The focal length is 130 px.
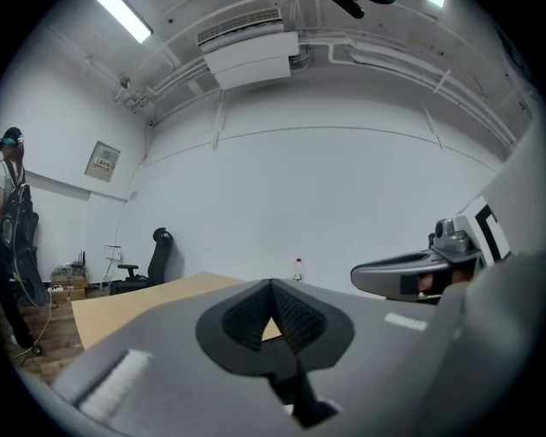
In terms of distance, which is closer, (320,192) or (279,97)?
(320,192)

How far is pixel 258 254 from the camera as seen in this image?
3.344ft

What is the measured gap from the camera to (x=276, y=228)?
1023 mm

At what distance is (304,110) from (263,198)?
1099mm

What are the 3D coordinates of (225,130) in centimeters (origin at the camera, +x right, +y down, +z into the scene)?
(-55.1, -103.1, 131.3)

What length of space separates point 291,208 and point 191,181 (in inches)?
45.02

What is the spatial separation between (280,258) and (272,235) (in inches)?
7.53

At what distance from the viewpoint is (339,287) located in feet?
2.801

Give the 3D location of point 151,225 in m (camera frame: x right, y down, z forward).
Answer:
(-1.604, 0.101, 1.357)

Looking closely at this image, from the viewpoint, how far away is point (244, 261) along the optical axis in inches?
40.80

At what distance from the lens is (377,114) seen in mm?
980

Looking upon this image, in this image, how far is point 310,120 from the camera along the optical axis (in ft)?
3.670

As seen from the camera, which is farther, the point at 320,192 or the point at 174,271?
the point at 174,271

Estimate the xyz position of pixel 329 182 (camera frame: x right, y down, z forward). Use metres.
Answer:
(0.458, -0.290, 0.988)

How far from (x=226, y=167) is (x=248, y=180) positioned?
29.5 centimetres

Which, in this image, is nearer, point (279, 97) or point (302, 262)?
point (302, 262)

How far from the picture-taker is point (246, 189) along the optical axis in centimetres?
112.8

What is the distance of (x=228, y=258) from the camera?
1.068 m

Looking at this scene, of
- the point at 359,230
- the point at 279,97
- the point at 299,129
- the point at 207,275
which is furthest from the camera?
the point at 279,97

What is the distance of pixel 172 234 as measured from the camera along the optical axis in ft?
4.105

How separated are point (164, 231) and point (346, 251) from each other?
67.60 inches

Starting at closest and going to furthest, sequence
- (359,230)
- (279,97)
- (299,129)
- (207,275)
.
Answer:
1. (359,230)
2. (207,275)
3. (299,129)
4. (279,97)

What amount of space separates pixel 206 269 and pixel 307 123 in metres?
1.727
